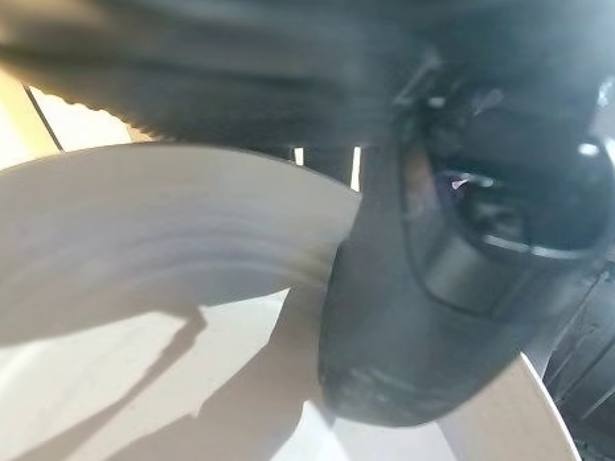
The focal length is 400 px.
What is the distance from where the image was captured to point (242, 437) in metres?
0.092

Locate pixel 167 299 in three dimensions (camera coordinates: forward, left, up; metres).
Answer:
(0.102, 0.035, -0.017)

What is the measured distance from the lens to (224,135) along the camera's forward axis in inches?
2.98

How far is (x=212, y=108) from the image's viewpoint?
0.222 feet

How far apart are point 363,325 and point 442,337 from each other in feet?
0.048

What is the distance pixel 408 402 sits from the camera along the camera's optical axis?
7.7cm

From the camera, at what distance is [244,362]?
0.101 m

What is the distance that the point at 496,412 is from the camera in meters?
0.109

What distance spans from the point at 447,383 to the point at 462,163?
4.0 centimetres

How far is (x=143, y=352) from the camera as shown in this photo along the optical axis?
9.8 cm

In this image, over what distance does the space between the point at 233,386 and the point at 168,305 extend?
26 millimetres

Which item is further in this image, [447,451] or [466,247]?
[447,451]

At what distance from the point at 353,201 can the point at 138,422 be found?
2.79 inches

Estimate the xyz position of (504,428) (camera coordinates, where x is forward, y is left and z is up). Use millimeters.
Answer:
(108, -55, -56)

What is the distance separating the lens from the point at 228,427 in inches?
3.66

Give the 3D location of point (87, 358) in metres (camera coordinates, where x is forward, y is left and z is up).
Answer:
(0.095, 0.052, -0.030)

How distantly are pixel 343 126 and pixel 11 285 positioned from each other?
0.256 ft

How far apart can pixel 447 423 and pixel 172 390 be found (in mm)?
76

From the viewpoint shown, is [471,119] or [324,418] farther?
[324,418]

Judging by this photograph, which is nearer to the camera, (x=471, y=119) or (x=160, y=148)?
(x=471, y=119)

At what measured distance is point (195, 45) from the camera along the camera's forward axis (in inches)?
2.18
